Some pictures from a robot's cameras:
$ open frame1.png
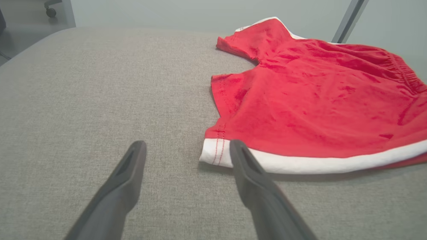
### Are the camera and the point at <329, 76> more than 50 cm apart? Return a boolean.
False

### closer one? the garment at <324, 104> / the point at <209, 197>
The point at <209, 197>.

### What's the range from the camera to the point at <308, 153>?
21 cm.

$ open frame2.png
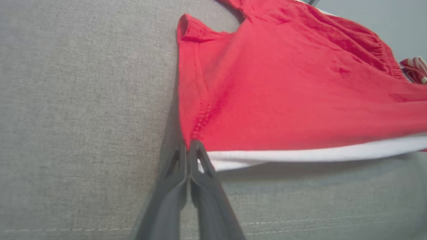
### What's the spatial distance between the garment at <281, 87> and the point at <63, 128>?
18 cm.

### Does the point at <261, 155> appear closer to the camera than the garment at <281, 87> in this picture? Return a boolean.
True

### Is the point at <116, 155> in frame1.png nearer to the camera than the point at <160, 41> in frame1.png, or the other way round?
The point at <116, 155> in frame1.png.

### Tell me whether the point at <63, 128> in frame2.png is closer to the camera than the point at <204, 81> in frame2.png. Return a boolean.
True

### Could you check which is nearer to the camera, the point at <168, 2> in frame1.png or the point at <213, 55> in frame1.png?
The point at <213, 55> in frame1.png.

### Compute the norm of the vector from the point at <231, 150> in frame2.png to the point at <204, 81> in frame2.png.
6 cm.

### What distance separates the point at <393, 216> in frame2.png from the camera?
22 cm.

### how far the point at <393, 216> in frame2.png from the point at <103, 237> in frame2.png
26 cm.

